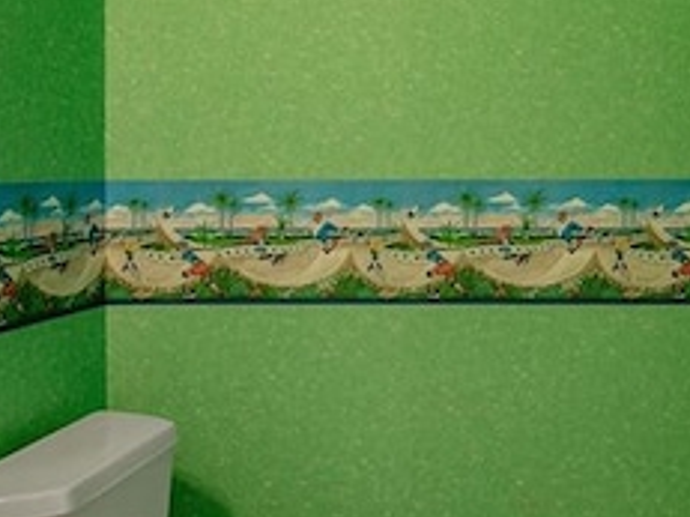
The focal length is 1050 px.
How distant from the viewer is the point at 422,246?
2252 millimetres

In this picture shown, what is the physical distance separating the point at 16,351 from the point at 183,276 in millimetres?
398

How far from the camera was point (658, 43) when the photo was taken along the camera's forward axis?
2.11m

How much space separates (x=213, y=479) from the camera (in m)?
2.36

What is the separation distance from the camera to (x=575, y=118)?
84.9 inches

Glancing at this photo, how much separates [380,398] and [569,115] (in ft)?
2.36

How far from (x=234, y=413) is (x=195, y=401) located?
86 millimetres

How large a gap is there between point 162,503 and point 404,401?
50 centimetres

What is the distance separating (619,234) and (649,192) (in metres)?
0.11

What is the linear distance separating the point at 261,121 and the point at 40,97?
16.5 inches

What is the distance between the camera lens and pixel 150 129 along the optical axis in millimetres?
2368

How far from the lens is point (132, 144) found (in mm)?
2382

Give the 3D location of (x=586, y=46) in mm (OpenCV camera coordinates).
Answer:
(502, -445, 2138)

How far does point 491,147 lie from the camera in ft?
7.23

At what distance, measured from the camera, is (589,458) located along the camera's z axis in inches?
85.9

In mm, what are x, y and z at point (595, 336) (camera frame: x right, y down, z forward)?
(530, 166, 2180)

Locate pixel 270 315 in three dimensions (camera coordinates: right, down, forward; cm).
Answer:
(-15, 12, 233)

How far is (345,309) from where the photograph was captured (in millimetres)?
2296
